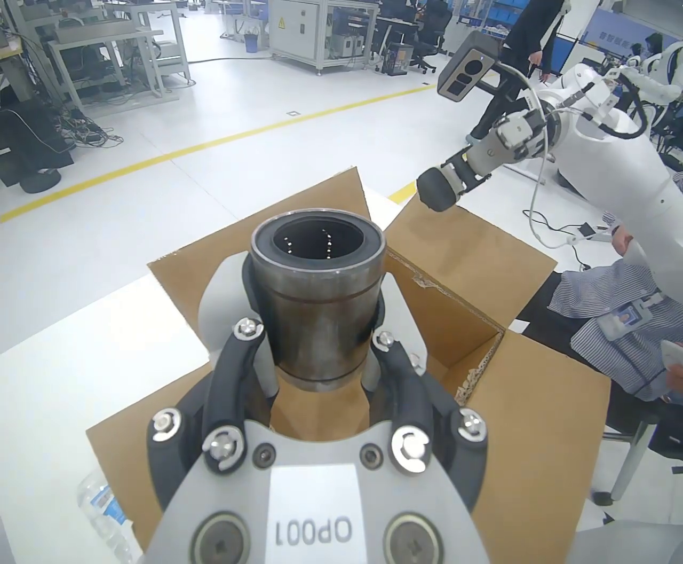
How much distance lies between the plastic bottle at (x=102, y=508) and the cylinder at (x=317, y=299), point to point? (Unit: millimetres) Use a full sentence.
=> The plastic bottle at (x=102, y=508) and the cylinder at (x=317, y=299) are 405 millimetres apart.
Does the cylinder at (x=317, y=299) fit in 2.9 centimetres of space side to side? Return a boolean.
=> false
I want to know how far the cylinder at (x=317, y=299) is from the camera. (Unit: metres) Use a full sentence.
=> The estimated depth of the cylinder at (x=317, y=299) from the camera is 0.087 metres.
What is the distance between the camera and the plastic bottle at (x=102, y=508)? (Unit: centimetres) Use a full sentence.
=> The camera is separated from the plastic bottle at (x=102, y=508) by 26.3 centimetres.
